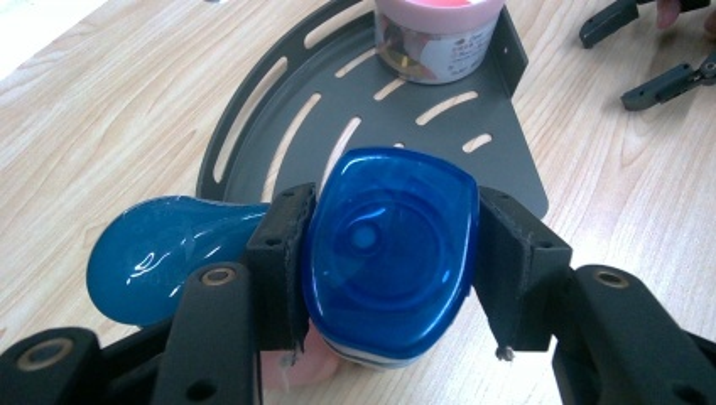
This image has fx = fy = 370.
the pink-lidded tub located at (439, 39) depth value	25 centimetres.
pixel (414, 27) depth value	24 centimetres.
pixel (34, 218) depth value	26 centimetres.
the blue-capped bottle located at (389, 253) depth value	9 centimetres.
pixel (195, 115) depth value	29 centimetres.
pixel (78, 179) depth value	27 centimetres.
